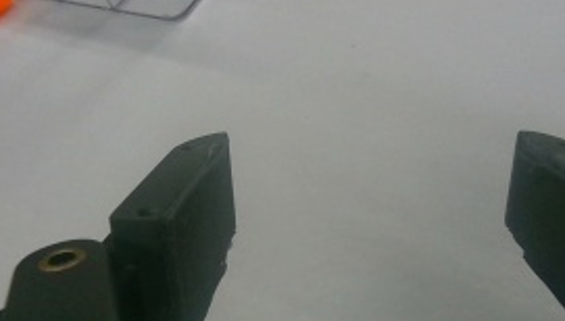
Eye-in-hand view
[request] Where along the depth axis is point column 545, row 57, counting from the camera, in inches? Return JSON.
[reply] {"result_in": 6.9}
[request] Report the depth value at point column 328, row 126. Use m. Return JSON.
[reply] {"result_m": 0.180}
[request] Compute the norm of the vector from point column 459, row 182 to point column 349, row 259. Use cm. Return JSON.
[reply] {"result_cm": 4.7}
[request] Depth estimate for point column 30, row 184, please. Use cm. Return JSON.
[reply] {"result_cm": 19.8}
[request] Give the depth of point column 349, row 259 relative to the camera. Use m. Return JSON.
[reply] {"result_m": 0.146}
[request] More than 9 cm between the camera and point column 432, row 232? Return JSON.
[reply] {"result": true}
